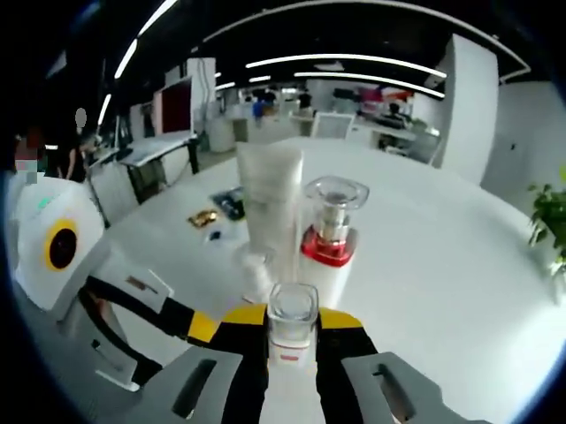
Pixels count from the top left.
Input: I'd like the distance from the camera to the white tube seen at [270, 199].
Output: The distance from the camera to the white tube seen at [270, 199] is 13.6cm.
Input: the camera and the white table seen at [442, 265] less than 12cm apart? (Y/N)
Output: N.
Input: Between the white table seen at [442, 265] and the red-collared pump bottle seen at [329, 238], how far is it?
Output: The Euclidean distance from the red-collared pump bottle seen at [329, 238] to the white table seen at [442, 265] measures 29.3cm.
Input: Which sits in front relative to the camera, the red-collared pump bottle seen at [329, 238] or the spot at pixel [371, 236]?
Output: Looking at the red-collared pump bottle seen at [329, 238] and the spot at pixel [371, 236], the camera sits closer to the red-collared pump bottle seen at [329, 238].
Input: By how much does the camera's distance to the spot at pixel [346, 95] exceed its distance to the spot at pixel [228, 228]?
Output: With the spot at pixel [228, 228] set to zero depth, the spot at pixel [346, 95] sits at 333.4cm.
Input: Would the spot at pixel [202, 275] be farther from the viewpoint than the spot at pixel [429, 250]? (Y/N)
Output: N.
Input: Depth estimate for the spot at pixel [225, 151], please.
Output: The spot at pixel [225, 151] has a depth from the camera of 347.9cm.
